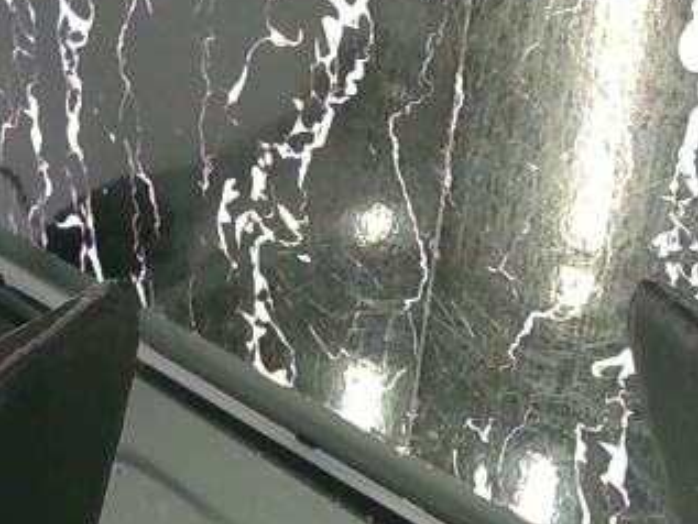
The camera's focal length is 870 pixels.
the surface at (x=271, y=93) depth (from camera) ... 32.7 centimeters
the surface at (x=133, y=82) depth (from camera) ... 37.9 centimeters
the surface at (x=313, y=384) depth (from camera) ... 36.6 centimeters
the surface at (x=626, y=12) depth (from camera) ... 23.1 centimeters
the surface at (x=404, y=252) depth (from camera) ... 31.1 centimeters
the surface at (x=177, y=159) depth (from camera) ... 37.6 centimeters
